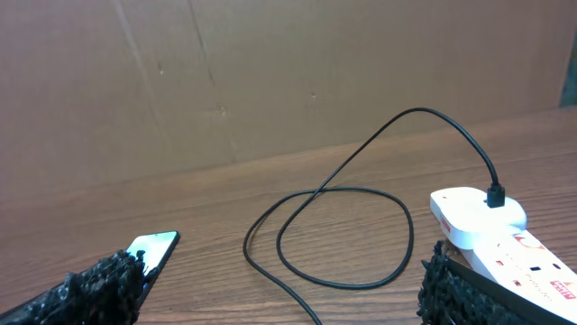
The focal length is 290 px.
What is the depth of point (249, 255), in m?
0.38
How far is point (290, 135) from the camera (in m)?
0.63
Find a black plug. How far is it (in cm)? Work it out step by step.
Location: (496, 192)
Endpoints: (495, 184), (495, 207)
Size in the image = 207 - 184 = 23 px
Real size ≈ 2.3 cm
Distance = focal length · real size / size in the image = 290 · 2.3 / 23 = 29.0 cm
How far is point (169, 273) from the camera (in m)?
0.38
